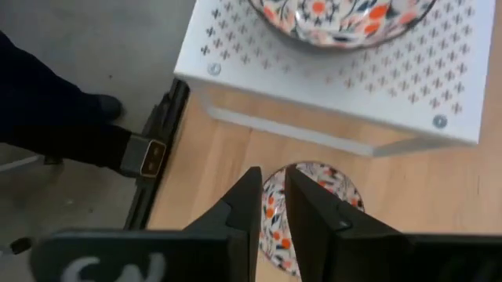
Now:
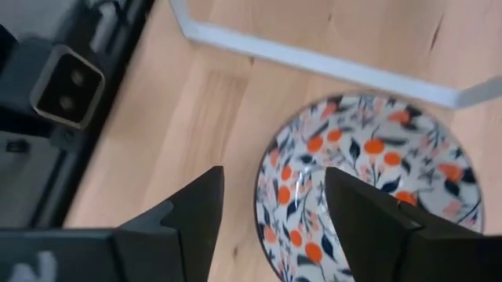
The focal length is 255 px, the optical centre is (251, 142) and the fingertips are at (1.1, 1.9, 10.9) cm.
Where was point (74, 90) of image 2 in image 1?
[154, 158]
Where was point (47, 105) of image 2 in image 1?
[144, 170]
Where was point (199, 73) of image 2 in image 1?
[219, 139]
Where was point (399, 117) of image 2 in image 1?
[327, 172]
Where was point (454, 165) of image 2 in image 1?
[354, 198]
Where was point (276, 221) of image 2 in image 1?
[265, 227]
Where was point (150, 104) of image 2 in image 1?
[190, 159]
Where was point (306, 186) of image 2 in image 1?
[282, 207]
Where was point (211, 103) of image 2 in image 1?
[227, 159]
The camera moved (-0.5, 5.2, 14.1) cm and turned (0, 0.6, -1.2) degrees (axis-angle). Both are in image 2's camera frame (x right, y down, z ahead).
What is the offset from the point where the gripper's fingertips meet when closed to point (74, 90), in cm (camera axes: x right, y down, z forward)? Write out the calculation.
Same point in image 1: (154, 158)
Lens distortion: small
With the camera's turn undone = (154, 158) rotated by (0, -0.6, 1.2) degrees = (151, 156)
Disparity in x = 151 - 74 = 77 px
Pixels from centre = 151 - 251 = -100 px
Depth = (focal length × move right - pixels from centre × move ahead) / disparity = (255 × (-0.5) - (-100) × 14.1) / 77 = (-127.5 - (-1410)) / 77 = 1282.5 / 77 = 16.7 cm
Right of the camera = (x - centre x) × depth / focal length = (74 - 251) × 16.7 / 255 = -11.6 cm
Down from the camera = (y - centre y) × depth / focal length = (90 - 142) × 16.7 / 255 = -3.4 cm
Offset = (right, down, depth) - fingertips = (-11.6, -3.4, 16.7) - (1.1, 1.9, 10.9) = (-12.7, -5.3, 5.8) cm
Between the fingers? no
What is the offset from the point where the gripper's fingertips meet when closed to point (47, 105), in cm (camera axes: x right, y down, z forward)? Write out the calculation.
Same point in image 1: (144, 170)
Lens distortion: small
With the camera's turn undone = (144, 170) rotated by (0, -0.6, 1.2) degrees = (140, 168)
Disparity in x = 140 - 47 = 93 px
Pixels from centre = 140 - 251 = -111 px
Depth = (focal length × move right - pixels from centre × move ahead) / disparity = (255 × (-0.5) - (-111) × 14.1) / 93 = (-127.5 - (-1565.1)) / 93 = 1437.6 / 93 = 15.5 cm
Right of the camera = (x - centre x) × depth / focal length = (47 - 251) × 15.5 / 255 = -12.4 cm
Down from the camera = (y - centre y) × depth / focal length = (105 - 142) × 15.5 / 255 = -2.2 cm
Offset = (right, down, depth) - fingertips = (-12.4, -2.2, 15.5) - (1.1, 1.9, 10.9) = (-13.5, -4.1, 4.6) cm
Between the fingers? no
